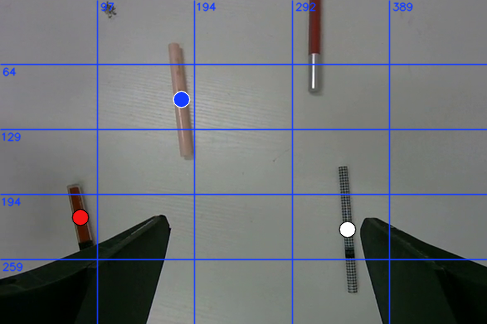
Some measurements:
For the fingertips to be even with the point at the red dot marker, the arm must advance 11.8 centimetres.
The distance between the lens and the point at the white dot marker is 33.3 centimetres.
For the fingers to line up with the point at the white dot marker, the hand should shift 8.5 centimetres to the right.
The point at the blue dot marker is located 25.2 centimetres from the end effector's fingertips.
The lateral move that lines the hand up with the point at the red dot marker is 20.0 centimetres to the left.
